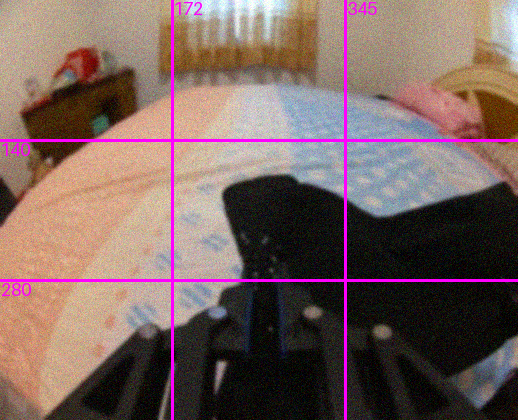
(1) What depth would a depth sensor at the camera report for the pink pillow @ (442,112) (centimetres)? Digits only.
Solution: 83
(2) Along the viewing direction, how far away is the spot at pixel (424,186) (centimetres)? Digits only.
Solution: 38
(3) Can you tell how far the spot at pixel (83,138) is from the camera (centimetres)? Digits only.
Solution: 132
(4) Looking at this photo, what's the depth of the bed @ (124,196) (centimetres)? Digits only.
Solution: 32
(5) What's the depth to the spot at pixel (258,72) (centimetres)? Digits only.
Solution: 193
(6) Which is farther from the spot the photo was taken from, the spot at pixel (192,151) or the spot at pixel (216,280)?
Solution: spot at pixel (192,151)
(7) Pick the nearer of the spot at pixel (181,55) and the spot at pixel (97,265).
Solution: spot at pixel (97,265)
